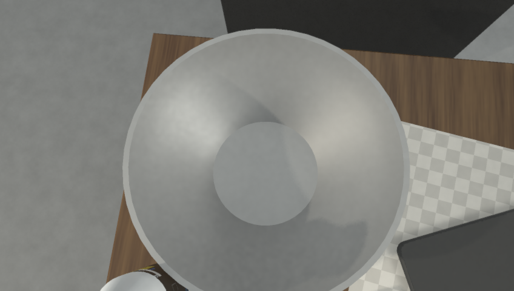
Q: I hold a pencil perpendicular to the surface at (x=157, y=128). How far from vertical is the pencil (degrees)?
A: 57 degrees
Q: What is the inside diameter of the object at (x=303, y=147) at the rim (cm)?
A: 22.1 centimeters
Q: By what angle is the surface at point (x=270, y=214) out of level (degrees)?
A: 0 degrees
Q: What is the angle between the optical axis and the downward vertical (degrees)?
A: 13 degrees
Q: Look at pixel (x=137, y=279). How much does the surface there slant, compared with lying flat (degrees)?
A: 70 degrees
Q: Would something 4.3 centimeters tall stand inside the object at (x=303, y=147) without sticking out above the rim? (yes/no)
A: yes
